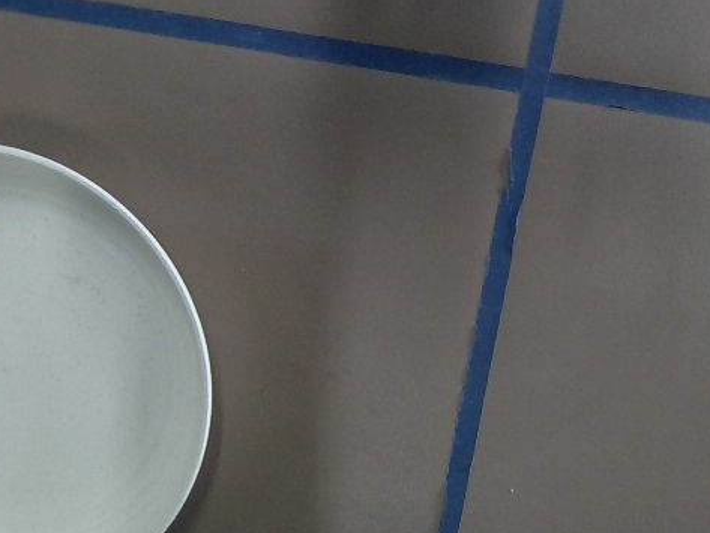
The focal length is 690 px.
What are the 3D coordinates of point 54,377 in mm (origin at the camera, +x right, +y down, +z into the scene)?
(-139, 52, 323)

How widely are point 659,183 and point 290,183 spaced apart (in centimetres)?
15.9

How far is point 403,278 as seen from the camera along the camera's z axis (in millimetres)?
307

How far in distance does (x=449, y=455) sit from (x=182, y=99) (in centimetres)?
19.9

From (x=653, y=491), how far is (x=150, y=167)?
270 millimetres

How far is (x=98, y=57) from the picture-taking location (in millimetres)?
307

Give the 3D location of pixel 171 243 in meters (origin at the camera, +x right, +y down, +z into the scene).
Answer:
(-0.083, -0.010, 0.316)

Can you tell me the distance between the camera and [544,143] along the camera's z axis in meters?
0.30

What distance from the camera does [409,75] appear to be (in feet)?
0.97

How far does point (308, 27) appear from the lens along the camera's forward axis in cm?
29.8

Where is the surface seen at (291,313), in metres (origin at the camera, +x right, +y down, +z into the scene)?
(-0.029, 0.021, 0.314)

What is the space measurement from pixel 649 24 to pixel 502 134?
2.91 inches

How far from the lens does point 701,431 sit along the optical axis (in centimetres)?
30.5

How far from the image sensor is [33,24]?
308 millimetres

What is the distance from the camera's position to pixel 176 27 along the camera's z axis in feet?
0.99

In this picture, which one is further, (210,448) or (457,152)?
(210,448)

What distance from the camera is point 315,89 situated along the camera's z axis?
0.30 metres

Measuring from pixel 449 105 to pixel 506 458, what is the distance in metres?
0.16

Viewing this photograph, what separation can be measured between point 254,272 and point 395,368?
3.04 inches

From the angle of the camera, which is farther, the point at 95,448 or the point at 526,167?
the point at 95,448
